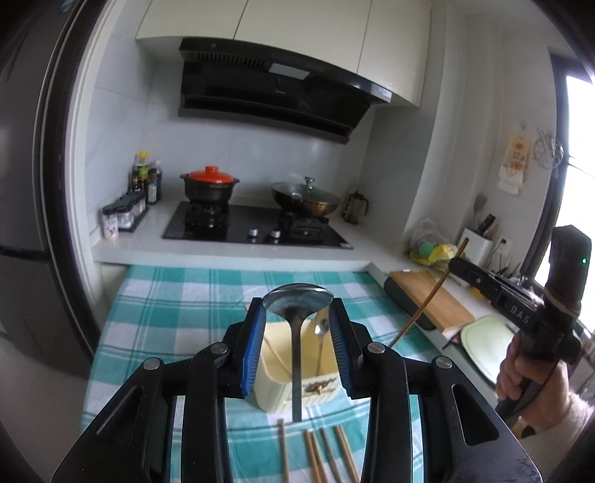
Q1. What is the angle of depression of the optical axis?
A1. approx. 24°

